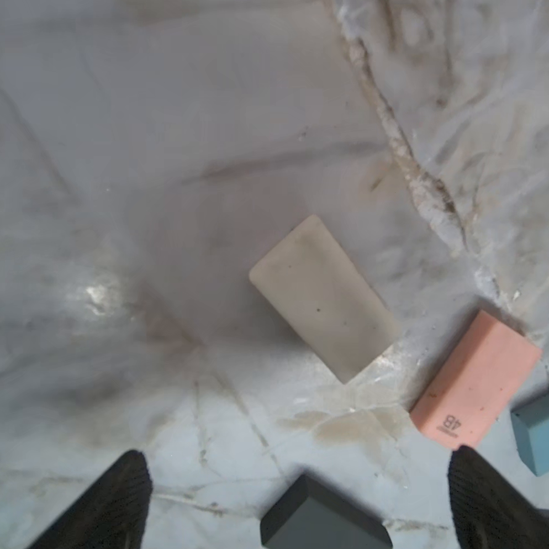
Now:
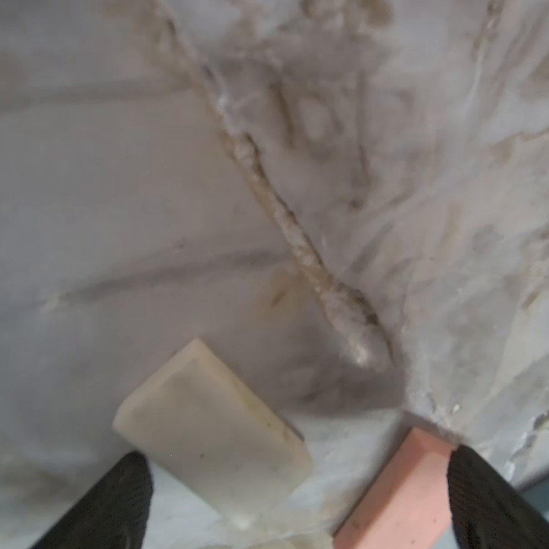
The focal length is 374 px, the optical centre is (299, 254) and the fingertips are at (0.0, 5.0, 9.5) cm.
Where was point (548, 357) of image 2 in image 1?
out of view
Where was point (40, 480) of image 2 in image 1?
[181, 338]
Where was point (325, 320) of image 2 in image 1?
[412, 205]
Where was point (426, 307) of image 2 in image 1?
[494, 198]
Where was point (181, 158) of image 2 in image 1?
[309, 58]
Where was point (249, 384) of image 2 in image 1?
[351, 258]
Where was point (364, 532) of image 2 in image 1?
[440, 398]
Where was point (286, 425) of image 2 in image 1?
[379, 299]
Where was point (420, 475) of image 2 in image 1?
[489, 345]
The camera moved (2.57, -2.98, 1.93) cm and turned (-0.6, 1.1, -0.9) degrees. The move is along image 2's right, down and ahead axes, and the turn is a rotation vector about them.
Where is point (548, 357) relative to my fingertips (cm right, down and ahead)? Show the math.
In image 1: out of view, so can't triangulate
Estimated depth: about 11.3 cm
Right of the camera: about 7.5 cm
Down from the camera: about 2.9 cm
Offset = (right, down, depth) - fingertips = (7.5, 2.9, 11.3) - (0.0, 5.0, 9.5) = (7.5, -2.1, 1.8) cm
Is that point where the fingertips would close? no
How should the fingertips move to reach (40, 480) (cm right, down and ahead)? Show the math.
In image 1: (181, 338)
Lens distortion: small
With the camera's turn undone = (181, 338) rotated by (0.6, -1.1, 0.9) degrees = (172, 332)
Parallax in y = 332 - 480 = -148 px
Pixels from centre = 332 - 254 = 78 px
Depth = (focal length * move down - pixels from centre * move ahead) / parallax = (374 * (-2.98) - 78 * 1.93) / (-148) = (-1114.52 - 150.54) / (-148) = -1265.06 / (-148) = 8.5 cm
Right of the camera: about -5.9 cm
Down from the camera: about 4.8 cm
Offset = (right, down, depth) - fingertips = (-5.9, 4.8, 8.5) - (0.0, 5.0, 9.5) = (-5.9, -0.2, -1.0) cm
Is that point where the fingertips would close? no
